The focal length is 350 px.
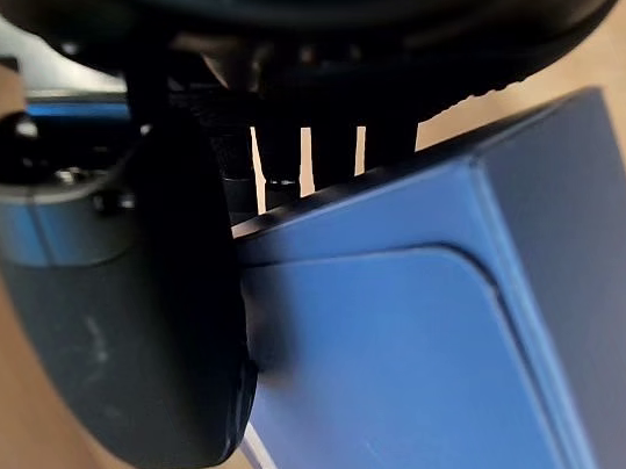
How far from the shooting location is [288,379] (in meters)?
0.094

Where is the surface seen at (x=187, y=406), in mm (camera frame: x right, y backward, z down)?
(-24, -68, 33)

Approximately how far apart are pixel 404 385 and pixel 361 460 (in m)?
0.036

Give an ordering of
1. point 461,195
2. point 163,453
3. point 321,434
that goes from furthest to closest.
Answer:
1. point 321,434
2. point 163,453
3. point 461,195

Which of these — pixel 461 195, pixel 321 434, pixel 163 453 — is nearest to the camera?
pixel 461 195

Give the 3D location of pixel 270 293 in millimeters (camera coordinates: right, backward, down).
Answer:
(-10, -82, 14)

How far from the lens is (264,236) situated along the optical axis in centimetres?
7.7

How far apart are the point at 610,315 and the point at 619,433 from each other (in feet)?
0.066

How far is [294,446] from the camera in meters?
0.110

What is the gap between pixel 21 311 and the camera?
0.056 m

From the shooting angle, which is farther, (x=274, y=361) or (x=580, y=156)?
(x=274, y=361)

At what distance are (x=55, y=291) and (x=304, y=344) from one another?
0.048 metres

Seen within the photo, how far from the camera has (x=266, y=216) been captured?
86 mm

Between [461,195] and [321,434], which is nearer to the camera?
[461,195]

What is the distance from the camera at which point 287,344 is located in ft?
0.284

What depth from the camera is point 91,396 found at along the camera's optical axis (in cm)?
6.3

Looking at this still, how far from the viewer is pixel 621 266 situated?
0.183ft

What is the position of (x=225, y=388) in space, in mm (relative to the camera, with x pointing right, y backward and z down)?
(-19, -77, 33)

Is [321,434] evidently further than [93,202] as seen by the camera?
Yes

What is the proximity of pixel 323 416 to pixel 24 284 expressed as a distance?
70 mm

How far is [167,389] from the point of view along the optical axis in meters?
0.064

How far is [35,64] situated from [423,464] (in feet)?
0.313
